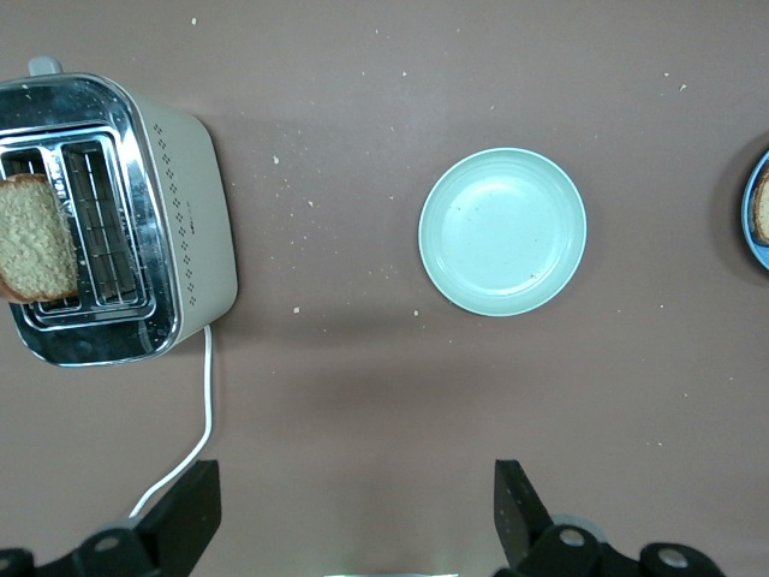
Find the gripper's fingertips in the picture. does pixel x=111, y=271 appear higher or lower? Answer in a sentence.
Pixel x=111, y=271 is higher in the picture.
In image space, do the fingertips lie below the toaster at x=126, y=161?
Yes.
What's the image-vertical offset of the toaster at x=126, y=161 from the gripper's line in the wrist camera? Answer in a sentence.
On the wrist cam picture, the toaster is away from where the fingers aim, vertically, by 6.0 in up.
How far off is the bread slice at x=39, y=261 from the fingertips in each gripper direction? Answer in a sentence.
The hand-frame displacement from the fingertips to the bread slice at x=39, y=261 is 11.2 in left, 2.7 in up and 9.1 in forward.
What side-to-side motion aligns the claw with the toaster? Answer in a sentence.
Compared with the fingertips, the toaster sits off to the side by 8.2 in left.
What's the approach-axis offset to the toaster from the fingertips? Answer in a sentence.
The axial distance from the jaws to the toaster is 9.2 in.
